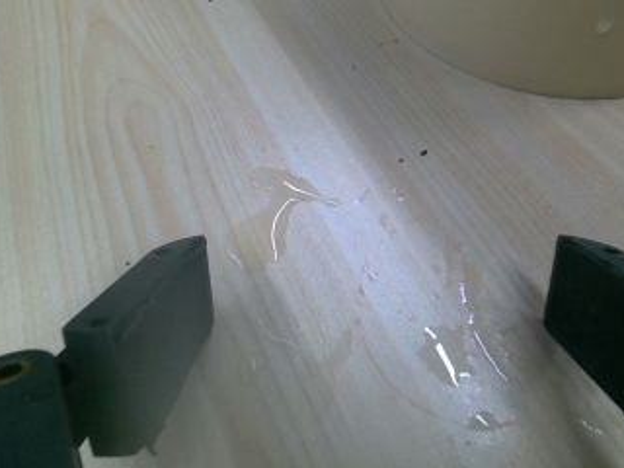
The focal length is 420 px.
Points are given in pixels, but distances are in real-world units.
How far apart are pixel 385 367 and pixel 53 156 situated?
0.12m

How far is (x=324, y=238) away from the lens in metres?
0.11

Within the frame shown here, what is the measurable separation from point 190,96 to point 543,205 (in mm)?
114

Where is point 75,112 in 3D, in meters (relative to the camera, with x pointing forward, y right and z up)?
(0.141, -0.076, 0.039)

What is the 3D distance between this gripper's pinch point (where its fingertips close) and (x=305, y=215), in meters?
0.02

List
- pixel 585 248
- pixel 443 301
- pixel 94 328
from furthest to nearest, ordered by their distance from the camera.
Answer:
pixel 443 301 > pixel 585 248 > pixel 94 328

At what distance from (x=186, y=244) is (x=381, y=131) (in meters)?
0.07

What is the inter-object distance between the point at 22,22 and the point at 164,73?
0.07m

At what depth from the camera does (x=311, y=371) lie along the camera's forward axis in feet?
0.32

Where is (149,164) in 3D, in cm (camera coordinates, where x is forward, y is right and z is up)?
(12.9, -4.8, 2.1)

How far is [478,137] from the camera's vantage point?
12.6 centimetres

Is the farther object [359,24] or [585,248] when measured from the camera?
[359,24]

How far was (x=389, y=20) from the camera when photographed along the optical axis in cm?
15.5

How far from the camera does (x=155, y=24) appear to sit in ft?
0.53

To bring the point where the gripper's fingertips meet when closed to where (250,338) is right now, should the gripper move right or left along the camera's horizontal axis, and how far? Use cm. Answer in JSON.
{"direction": "left", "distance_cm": 3.1}

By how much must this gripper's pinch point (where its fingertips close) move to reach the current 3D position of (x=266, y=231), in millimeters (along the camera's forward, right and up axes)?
(3, -29, 9)

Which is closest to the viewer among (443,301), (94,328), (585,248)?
(94,328)

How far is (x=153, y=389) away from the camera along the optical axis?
0.07 metres

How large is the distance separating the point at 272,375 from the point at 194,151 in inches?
2.81

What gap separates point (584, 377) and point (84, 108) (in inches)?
6.36

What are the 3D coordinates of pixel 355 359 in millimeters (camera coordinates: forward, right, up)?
(96, 10, -29)

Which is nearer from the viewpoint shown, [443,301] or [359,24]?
[443,301]

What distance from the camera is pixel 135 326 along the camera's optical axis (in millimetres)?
61

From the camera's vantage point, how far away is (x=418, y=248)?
0.358 feet

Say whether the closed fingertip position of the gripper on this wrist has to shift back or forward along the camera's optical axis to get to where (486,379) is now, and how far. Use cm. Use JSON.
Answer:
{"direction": "back", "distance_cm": 1.9}

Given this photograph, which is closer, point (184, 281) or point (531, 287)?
point (184, 281)

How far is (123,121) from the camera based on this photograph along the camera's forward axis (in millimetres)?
138
